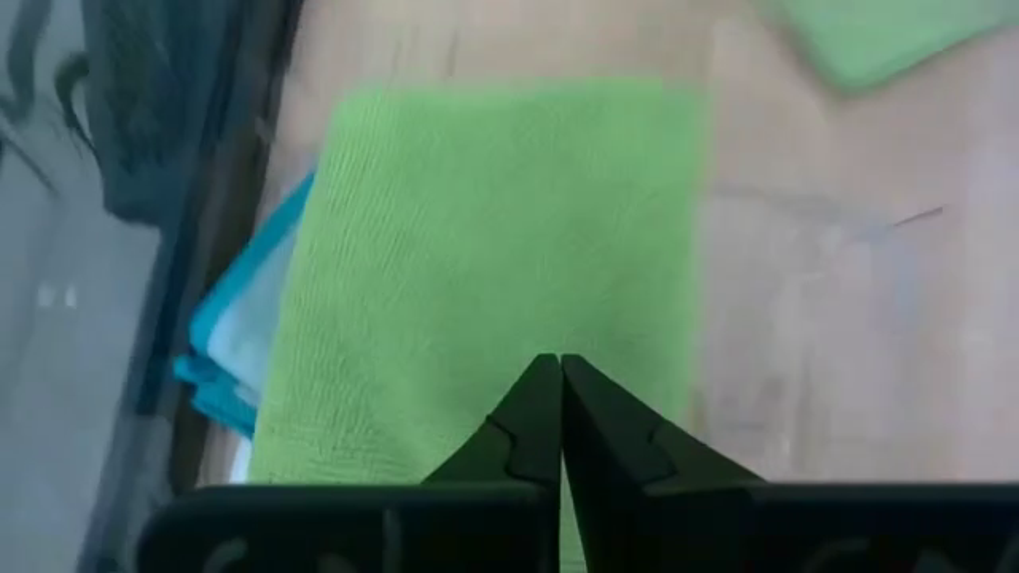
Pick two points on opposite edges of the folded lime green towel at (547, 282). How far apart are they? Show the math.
Real size ~ 10.1 cm
Edge pixels: (287, 282), (693, 282)
Size in pixels = 693 - 287 = 406 px
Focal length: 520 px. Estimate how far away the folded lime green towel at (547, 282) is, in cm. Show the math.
Depth = focal length * real size / size in pixels = 520 * 10.1 / 406 = 12.9 cm
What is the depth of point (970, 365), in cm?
16.9
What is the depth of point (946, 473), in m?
0.165
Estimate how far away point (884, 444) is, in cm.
16.7
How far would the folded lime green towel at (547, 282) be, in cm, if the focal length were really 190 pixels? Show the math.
Depth = focal length * real size / size in pixels = 190 * 10.1 / 406 = 4.7 cm
